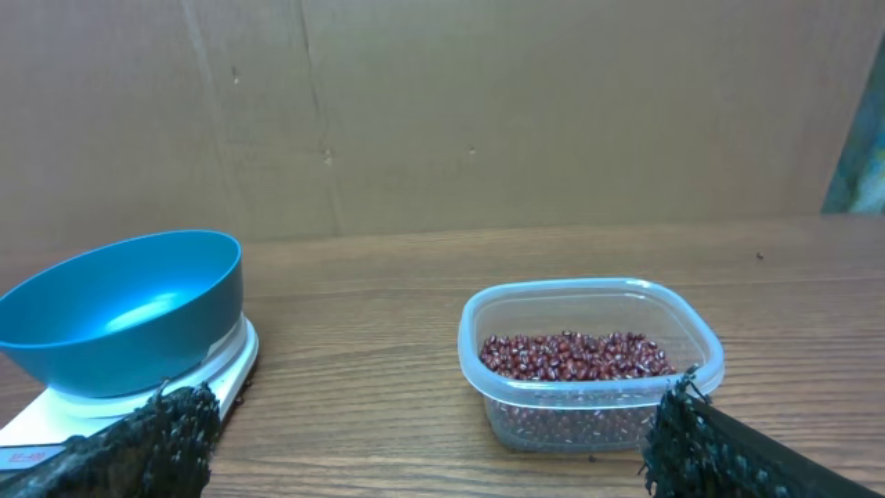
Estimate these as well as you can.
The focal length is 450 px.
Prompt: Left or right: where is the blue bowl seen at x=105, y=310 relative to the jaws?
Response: left

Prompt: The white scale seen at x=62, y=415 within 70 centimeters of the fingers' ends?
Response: yep

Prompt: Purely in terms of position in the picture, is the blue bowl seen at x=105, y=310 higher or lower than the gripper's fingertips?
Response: higher

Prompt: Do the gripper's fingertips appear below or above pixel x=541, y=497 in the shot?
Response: above

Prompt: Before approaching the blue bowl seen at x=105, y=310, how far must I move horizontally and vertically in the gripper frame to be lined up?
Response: left 29.2 centimeters, then down 14.1 centimeters

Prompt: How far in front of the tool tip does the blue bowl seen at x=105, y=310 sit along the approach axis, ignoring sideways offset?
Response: 25.6 centimeters

